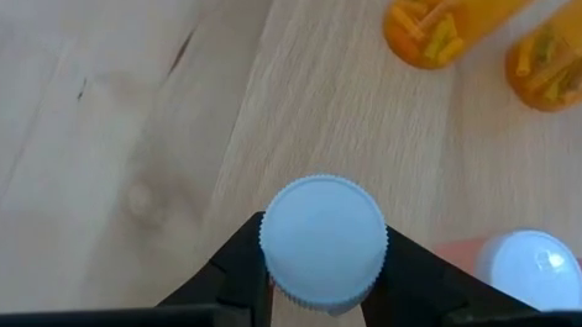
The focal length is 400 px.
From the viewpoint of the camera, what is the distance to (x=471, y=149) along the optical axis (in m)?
0.18

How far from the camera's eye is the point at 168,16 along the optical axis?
212 mm

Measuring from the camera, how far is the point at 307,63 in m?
0.17

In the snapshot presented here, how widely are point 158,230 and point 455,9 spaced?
0.15 meters

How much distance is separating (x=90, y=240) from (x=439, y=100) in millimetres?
170

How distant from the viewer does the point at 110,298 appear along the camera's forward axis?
17.6 centimetres

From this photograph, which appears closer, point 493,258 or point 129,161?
point 493,258

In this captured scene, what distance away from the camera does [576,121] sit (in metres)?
0.19

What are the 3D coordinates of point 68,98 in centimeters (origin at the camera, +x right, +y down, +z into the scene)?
(-11.0, -3.2, 19.3)

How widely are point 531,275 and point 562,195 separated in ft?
0.34

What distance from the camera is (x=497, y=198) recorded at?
0.566 ft

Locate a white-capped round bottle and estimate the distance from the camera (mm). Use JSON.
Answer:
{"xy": [324, 241], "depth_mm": 82}

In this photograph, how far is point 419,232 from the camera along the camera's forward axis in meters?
0.16

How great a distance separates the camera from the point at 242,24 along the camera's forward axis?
0.722 feet

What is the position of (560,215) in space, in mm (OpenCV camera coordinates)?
(117, 23, 176)

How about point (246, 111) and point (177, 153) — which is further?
point (177, 153)

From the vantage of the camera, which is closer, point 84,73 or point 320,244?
point 320,244
